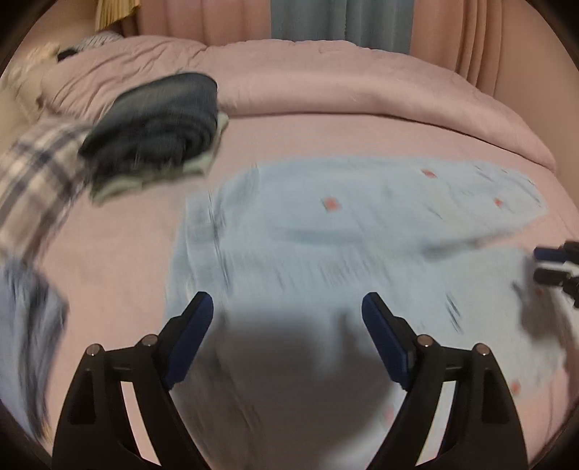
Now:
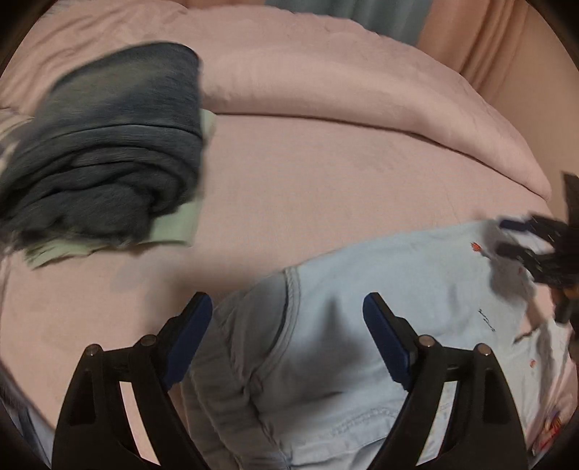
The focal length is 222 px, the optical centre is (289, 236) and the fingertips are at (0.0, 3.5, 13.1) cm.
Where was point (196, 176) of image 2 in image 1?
[211, 139]
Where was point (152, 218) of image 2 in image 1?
[184, 160]
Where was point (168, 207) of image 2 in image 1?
[194, 153]
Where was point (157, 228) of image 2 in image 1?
[186, 164]
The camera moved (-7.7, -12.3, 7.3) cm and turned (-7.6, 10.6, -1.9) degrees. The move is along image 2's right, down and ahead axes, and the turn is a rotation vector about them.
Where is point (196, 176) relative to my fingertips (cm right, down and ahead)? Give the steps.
Same point in image 1: (211, 139)
Lens distortion: too large to triangulate
Depth by eye ~ 13.8 cm
Right of the camera ~ -6.3 cm
Down from the camera ~ -4.1 cm
Offset = (right, down, depth) - fingertips = (-6.3, -4.1, 13.8) - (0.0, 3.5, 13.1) = (-6.3, -7.6, 0.7) cm
Would the fingertips close on that exact spot? no
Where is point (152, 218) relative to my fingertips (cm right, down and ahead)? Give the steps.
Same point in image 1: (184, 160)
Lens distortion: too large to triangulate
Depth by eye ~ 13.6 cm
Right of the camera ~ -9.7 cm
Down from the camera ~ -1.2 cm
Offset = (right, down, depth) - fingertips = (-9.7, -1.2, 13.6) - (0.0, 3.5, 13.1) = (-9.7, -4.7, 0.5) cm
Would the fingertips close on that exact spot? no
